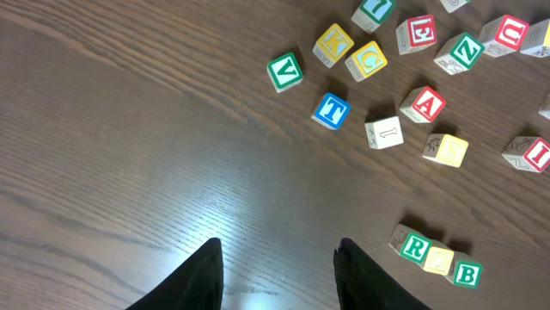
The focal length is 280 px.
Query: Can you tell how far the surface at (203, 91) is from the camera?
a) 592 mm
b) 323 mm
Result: b
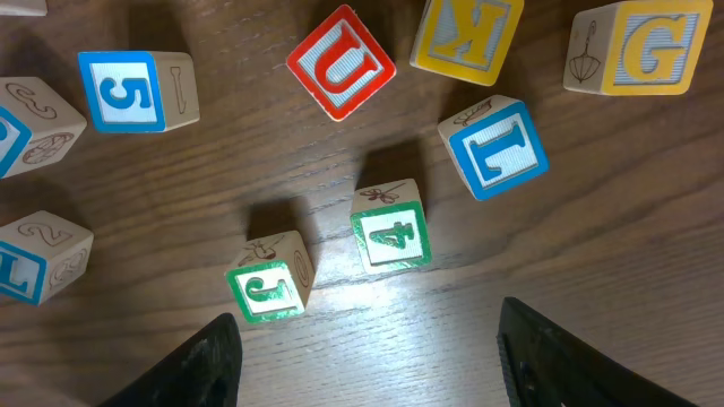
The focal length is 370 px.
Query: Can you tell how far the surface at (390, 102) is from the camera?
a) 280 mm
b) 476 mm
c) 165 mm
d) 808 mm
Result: c
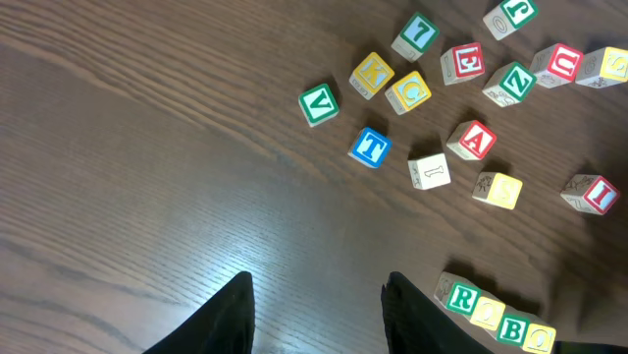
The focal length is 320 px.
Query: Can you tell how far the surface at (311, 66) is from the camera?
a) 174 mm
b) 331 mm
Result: b
